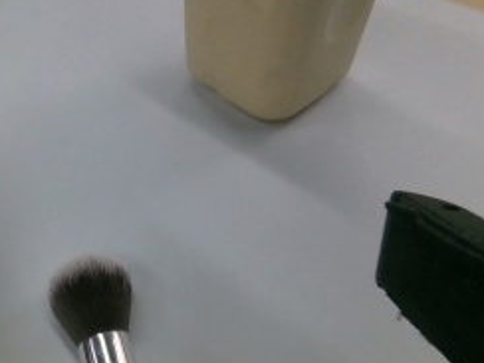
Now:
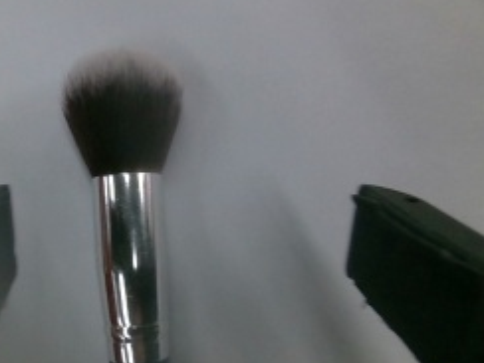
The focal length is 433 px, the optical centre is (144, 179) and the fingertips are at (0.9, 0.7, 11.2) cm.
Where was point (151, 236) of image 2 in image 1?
out of view
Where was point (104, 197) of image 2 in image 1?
[88, 354]
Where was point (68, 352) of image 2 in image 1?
out of view
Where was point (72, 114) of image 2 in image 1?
[57, 302]
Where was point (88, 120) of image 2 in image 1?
[69, 302]
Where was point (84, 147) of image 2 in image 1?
[67, 326]
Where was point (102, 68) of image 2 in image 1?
[74, 267]
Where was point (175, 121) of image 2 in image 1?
[129, 293]
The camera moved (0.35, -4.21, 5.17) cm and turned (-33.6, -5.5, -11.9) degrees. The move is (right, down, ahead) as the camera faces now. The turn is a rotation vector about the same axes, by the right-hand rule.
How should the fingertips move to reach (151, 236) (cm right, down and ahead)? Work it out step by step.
Match in image 1: out of view, so can't triangulate
Depth by eye ≈ 11.6 cm
Right of the camera = (x - centre x) × depth / focal length = (151 - 144) × 11.6 / 433 = 0.2 cm
Down from the camera = (y - centre y) × depth / focal length = (236 - 179) × 11.6 / 433 = 1.5 cm
From the fingertips = (right, down, depth) - fingertips = (0.2, 1.5, 11.6) - (0.9, 0.7, 11.2) = (-0.7, 0.8, 0.4) cm
Is that point where the fingertips would close? yes
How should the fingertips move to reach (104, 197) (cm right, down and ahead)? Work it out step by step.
Match in image 1: (88, 354)
Lens distortion: small
Corrected for the turn = (88, 354) rotated by (33.6, 5.5, 11.9) degrees = (126, 81)
Shift in y = 81 - 197 = -116 px
Pixels from centre = 81 - 179 = -98 px
Depth = (focal length × move down - pixels from centre × move ahead) / shift = (433 × (-4.21) - (-98) × 5.17) / (-116) = (-1822.93 - (-506.66)) / (-116) = -1316.27 / (-116) = 11.3 cm
Right of the camera = (x - centre x) × depth / focal length = (104 - 144) × 11.3 / 433 = -1.0 cm
Down from the camera = (y - centre y) × depth / focal length = (197 - 179) × 11.3 / 433 = 0.5 cm
From the fingertips = (right, down, depth) - fingertips = (-1.0, 0.5, 11.3) - (0.9, 0.7, 11.2) = (-1.9, -0.2, 0.1) cm
Is that point where the fingertips would close? yes
